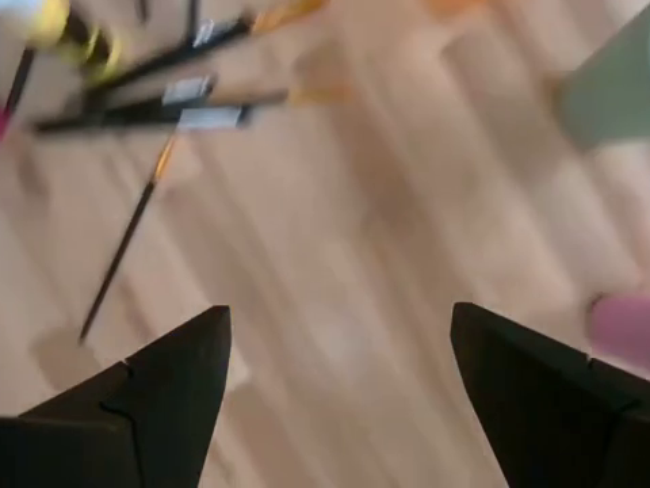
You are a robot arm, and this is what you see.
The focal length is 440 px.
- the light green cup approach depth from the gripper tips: 132 millimetres
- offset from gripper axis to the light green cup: right: 157 millimetres, up: 52 millimetres
